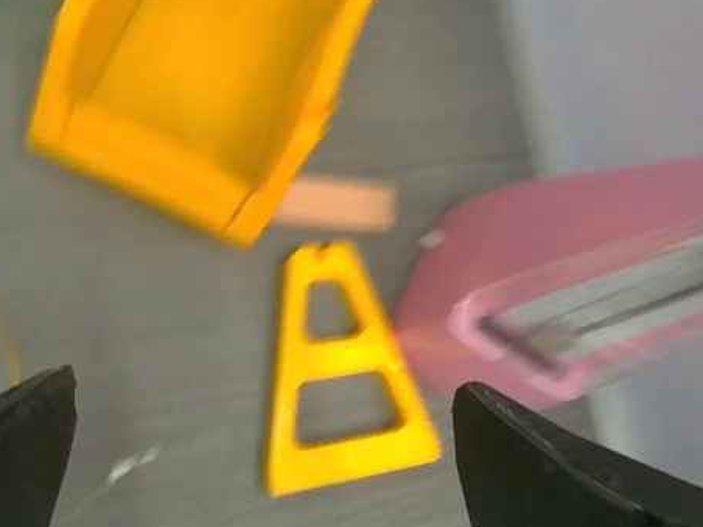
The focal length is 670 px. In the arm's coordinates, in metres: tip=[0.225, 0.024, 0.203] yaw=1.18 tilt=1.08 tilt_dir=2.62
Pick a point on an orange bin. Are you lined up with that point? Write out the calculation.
Orange bin: at (209, 27)
Going straight down, the gripper lands at: (172, 418)
Error right in the picture: about 0.012 m
Error up in the picture: about 0.220 m
Picture right, in the arm's axes = (cos(yaw), sin(yaw)) = (cos(1.18), sin(1.18)) = (0.381, 0.925)
Picture up, in the arm's axes = (-sin(yaw), cos(yaw)) = (-0.925, 0.381)
Move = error right * picture right + error up * picture up = 0.012 * (0.381, 0.925) + 0.220 * (-0.925, 0.381) = (-0.199, 0.095) m
Goal = tip + move = (0.225, 0.024) + (-0.199, 0.095) = (0.026, 0.119) m
Distance to move = sqrt((-0.199)^2 + 0.095^2) = 0.221 m
Lined up (within 0.02 m)? 0.221 >= 0.02, so no
